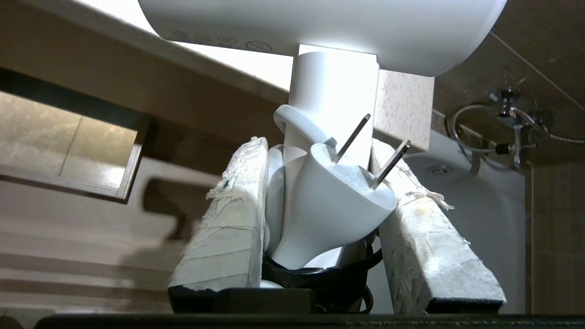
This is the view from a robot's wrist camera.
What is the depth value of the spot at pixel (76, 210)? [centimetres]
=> Approximately 69 centimetres.
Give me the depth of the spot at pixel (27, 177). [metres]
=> The depth is 0.56 metres.
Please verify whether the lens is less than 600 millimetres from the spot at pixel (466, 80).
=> no
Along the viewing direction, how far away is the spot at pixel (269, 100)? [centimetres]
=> I'd estimate 39 centimetres.
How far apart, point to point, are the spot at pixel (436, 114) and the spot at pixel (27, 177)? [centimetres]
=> About 103 centimetres.
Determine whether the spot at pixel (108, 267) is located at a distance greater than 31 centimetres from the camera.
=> yes
